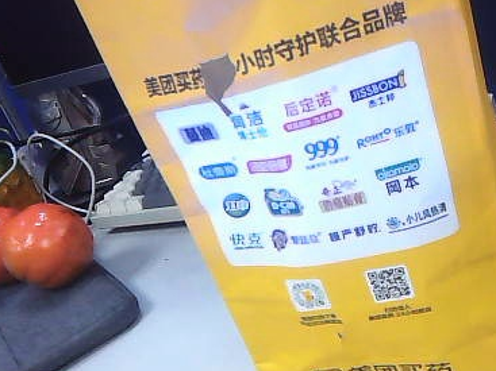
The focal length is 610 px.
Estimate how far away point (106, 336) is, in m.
0.51
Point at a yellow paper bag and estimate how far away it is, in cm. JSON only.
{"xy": [289, 53], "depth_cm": 23.6}
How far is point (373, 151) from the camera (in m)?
0.25
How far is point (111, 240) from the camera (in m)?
0.71
